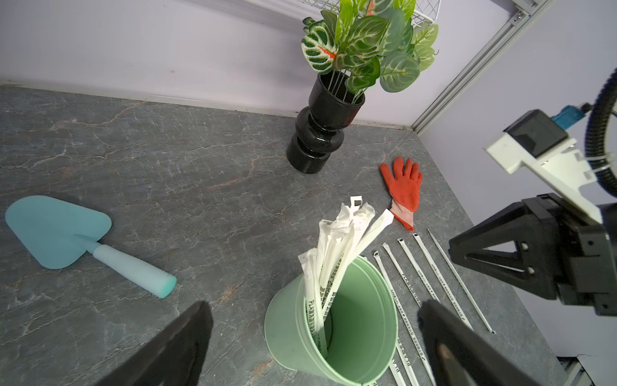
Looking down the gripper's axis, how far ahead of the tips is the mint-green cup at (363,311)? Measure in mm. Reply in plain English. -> The mint-green cup at (363,311) lies ahead of the gripper tips, along the gripper axis, by 104mm.
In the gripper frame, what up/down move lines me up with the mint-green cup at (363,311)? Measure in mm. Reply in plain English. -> In the gripper's frame, the vertical correction needed to align with the mint-green cup at (363,311) is 145mm down.
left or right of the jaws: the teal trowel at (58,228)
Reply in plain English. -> Measured against the claw, the teal trowel at (58,228) lies left.
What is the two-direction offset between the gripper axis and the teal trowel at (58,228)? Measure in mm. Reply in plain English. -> Aligning the claw with the teal trowel at (58,228) in gripper coordinates takes 316mm left and 74mm down.
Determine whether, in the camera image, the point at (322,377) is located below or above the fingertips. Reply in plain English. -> In the camera image, the point at (322,377) is below the fingertips.
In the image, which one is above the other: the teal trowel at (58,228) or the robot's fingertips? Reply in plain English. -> In the image, the teal trowel at (58,228) is above the robot's fingertips.
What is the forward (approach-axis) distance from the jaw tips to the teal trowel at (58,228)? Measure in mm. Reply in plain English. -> Moving straight along its axis, the tool tip reaches the level of the teal trowel at (58,228) after 159mm.
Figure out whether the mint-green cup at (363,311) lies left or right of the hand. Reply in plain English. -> Horizontally, the mint-green cup at (363,311) is offset from the gripper to the right.
